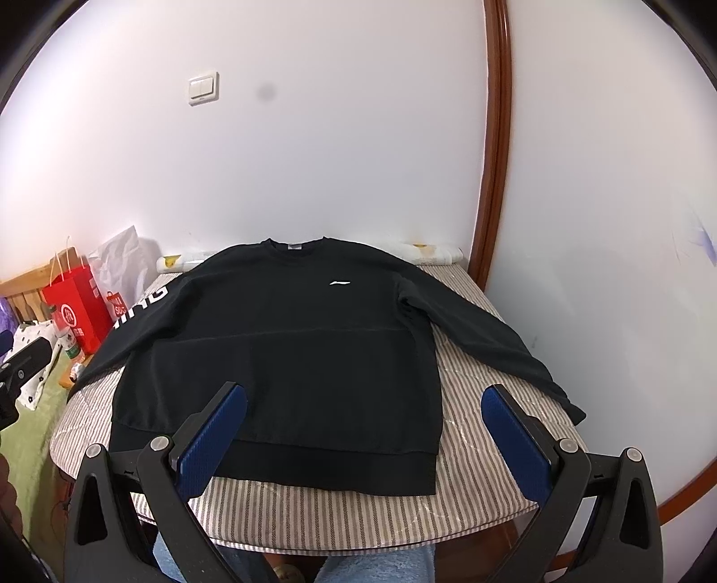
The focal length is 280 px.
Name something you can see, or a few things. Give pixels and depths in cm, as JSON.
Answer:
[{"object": "hem", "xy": [278, 467], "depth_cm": 27.1}, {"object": "striped tabletop", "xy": [484, 475], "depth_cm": 26.5}, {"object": "collar", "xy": [294, 249], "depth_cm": 69.1}]

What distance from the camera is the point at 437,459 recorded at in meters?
0.291

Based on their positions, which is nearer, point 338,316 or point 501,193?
point 338,316

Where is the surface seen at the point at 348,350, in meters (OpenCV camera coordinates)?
(-0.023, 0.071, 0.428)

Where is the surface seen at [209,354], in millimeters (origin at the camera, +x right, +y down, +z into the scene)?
(-250, 81, 395)

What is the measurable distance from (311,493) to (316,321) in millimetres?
309

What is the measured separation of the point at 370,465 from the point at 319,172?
0.651m

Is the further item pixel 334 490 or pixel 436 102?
pixel 436 102

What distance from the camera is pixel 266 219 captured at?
69.4cm

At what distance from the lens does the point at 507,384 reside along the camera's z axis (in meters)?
0.390

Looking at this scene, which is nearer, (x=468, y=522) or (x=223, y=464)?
(x=468, y=522)

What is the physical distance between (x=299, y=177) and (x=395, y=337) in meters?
0.481

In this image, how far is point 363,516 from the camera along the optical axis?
230mm

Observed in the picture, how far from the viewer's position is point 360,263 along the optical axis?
682mm

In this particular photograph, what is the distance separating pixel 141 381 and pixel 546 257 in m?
0.844

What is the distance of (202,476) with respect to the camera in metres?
0.065

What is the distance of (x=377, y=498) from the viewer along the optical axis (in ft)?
0.818

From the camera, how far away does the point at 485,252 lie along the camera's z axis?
766 mm
